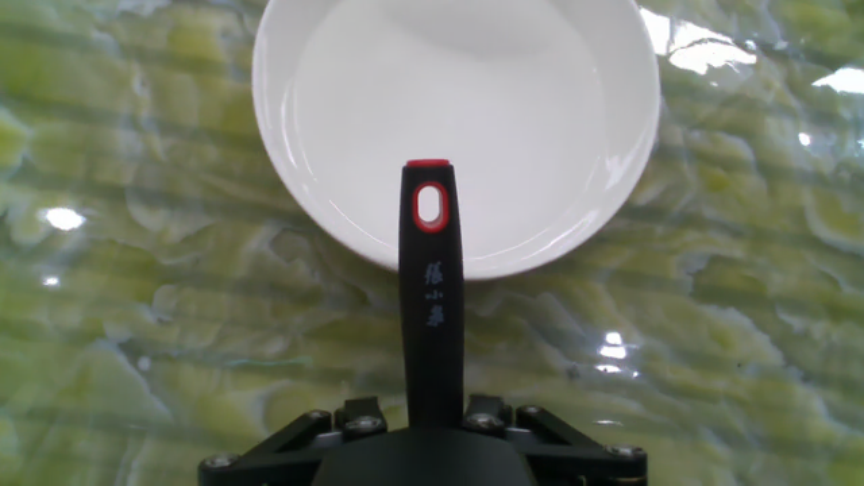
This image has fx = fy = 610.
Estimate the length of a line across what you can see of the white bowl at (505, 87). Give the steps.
True size: about 17.3 cm
Edges: (263, 139), (652, 139)
Size in the image = 652 - 263 = 389 px
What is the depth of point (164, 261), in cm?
32.9
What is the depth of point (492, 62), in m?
0.340
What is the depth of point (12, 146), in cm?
33.1
